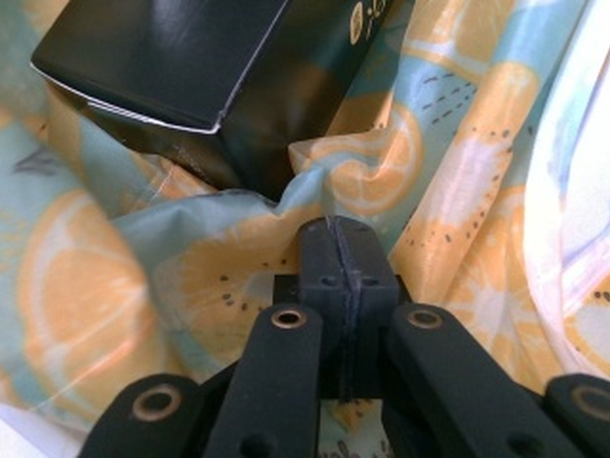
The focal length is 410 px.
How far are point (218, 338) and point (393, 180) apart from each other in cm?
5.4

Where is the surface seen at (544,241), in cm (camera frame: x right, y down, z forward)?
(5.3, 0.3, 9.4)

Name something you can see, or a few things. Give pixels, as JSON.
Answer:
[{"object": "bag", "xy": [201, 287]}]

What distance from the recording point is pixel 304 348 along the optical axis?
2.44 inches

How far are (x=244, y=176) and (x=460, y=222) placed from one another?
48mm

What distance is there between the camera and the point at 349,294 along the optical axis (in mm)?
76

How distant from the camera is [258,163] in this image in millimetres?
95

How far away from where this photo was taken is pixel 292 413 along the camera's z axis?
0.167 feet

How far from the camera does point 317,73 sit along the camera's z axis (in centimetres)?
10.3

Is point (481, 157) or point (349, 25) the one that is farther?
point (349, 25)

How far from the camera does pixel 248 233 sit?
9.2 cm

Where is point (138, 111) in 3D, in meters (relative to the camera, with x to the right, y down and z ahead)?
(-0.032, -0.022, 0.077)

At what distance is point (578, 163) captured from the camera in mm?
99

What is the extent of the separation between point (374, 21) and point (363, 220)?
6.4cm

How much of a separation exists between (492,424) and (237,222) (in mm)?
61

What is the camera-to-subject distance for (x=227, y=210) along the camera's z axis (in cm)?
9.0

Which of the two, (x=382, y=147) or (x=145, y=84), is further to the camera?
(x=382, y=147)

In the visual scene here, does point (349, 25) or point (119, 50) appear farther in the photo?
point (349, 25)
